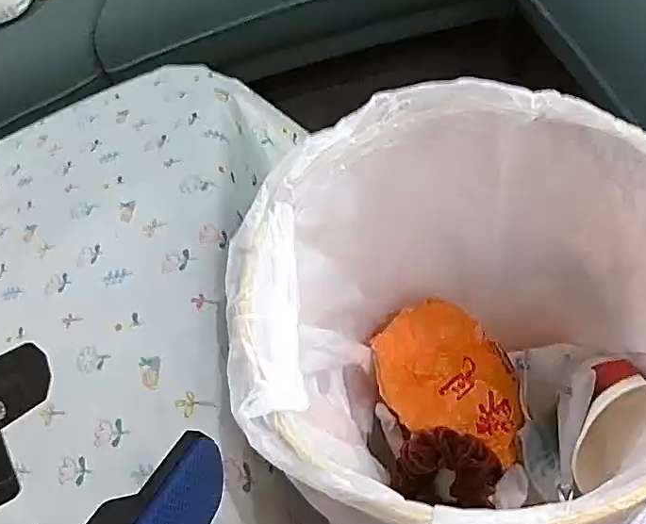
<question>Estimate the distance from the camera to the spot at [382, 276]. [mm] Leave out the unit.</question>
<answer>392</answer>
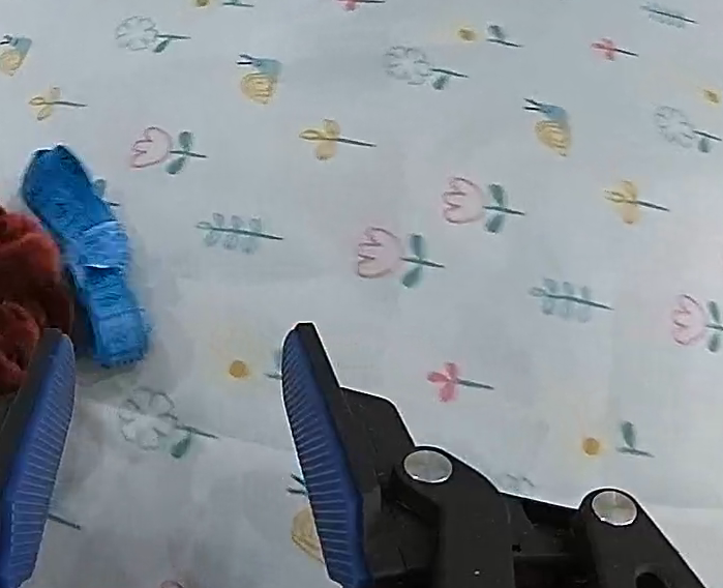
<question>Estimate the distance from the camera to the spot at [49, 214]. [mm] Leave out the unit.</question>
<answer>164</answer>
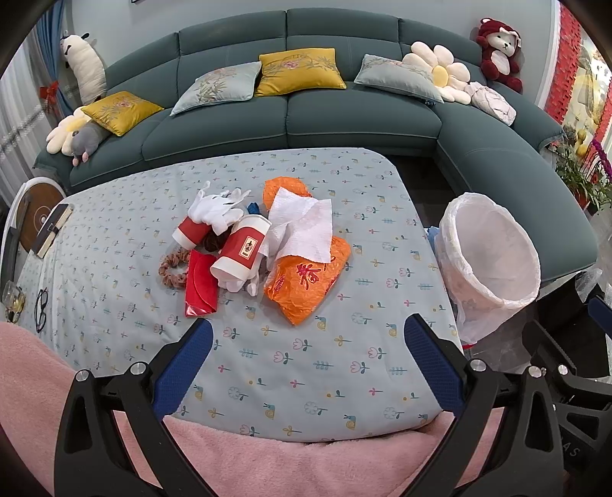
<question>Estimate the distance from the camera to the spot at [353, 275]. [mm] Leave out the unit.</question>
<answer>341</answer>
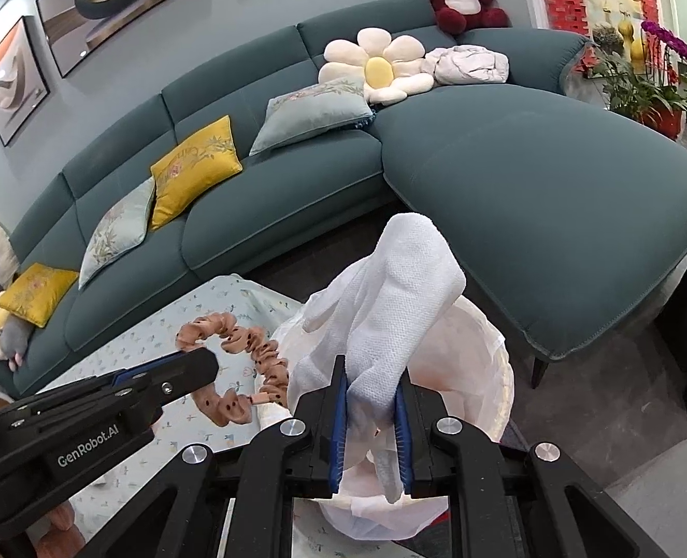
<question>Estimate the distance from the camera to the spot at [98, 314]. [mm] Leave out the unit.</question>
<answer>912</answer>
